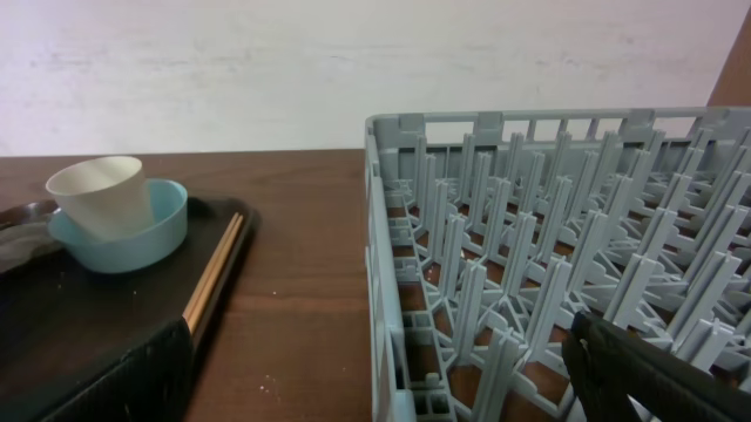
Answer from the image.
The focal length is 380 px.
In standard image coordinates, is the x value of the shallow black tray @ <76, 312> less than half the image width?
yes
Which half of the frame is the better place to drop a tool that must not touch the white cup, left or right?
right
